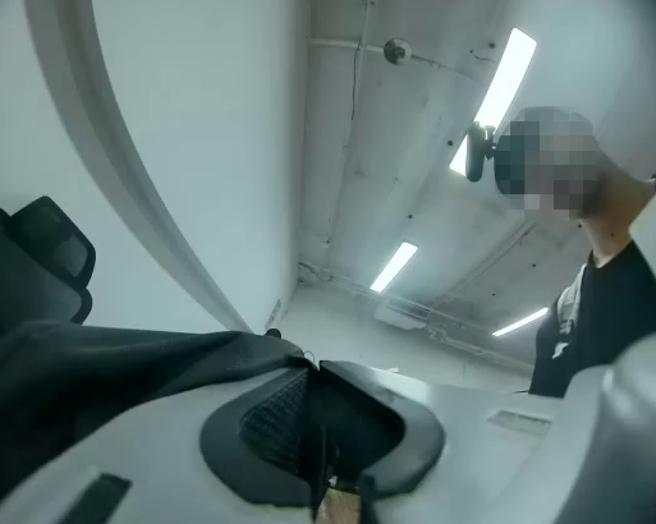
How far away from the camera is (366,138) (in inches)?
71.44

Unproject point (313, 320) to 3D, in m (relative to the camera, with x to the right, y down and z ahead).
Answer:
(-0.281, 1.215, 3.897)

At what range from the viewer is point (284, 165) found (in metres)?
1.756

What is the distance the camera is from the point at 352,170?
213.2 centimetres

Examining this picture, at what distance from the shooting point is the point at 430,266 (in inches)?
112.68

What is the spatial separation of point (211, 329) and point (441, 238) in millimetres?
2955

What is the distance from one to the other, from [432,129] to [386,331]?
3.734 meters

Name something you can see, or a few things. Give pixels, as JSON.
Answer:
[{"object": "bag", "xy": [111, 368]}, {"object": "chair", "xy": [9, 266]}]

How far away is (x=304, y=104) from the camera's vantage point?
165.7 cm

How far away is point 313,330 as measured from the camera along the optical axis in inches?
148.76

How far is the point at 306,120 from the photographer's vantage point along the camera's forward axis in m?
1.800

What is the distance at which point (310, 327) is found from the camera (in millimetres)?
3797

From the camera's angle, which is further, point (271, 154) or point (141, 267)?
point (271, 154)

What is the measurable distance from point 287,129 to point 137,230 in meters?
1.444

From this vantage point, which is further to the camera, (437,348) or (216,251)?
(437,348)

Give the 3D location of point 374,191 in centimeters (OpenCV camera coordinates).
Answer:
(55.9, -85.2, 225.3)

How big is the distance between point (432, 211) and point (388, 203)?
551 millimetres

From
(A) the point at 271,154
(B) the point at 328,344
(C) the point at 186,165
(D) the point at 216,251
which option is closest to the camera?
(C) the point at 186,165
